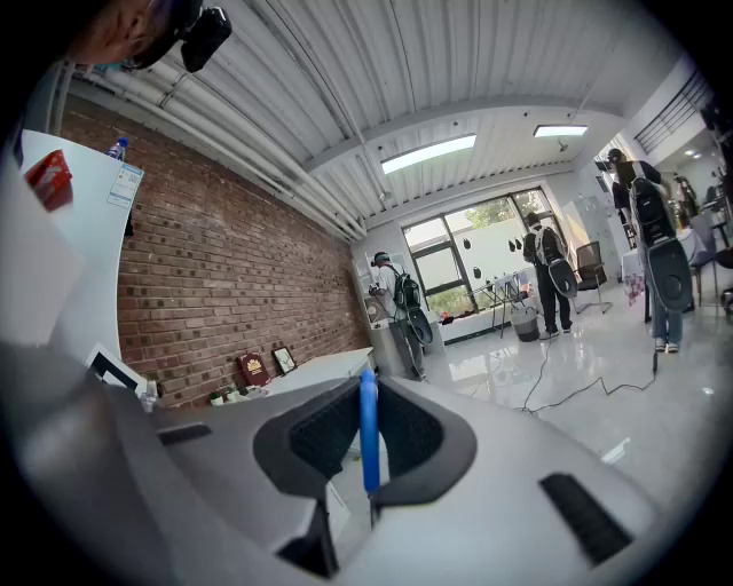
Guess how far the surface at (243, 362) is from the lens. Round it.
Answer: 0.9m
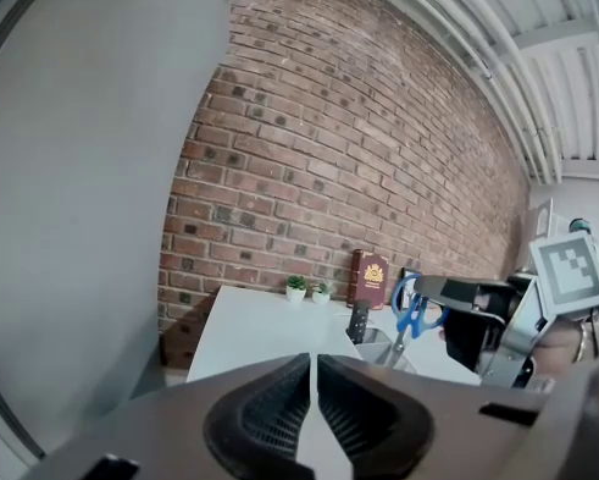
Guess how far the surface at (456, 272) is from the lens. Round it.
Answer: 1.0m
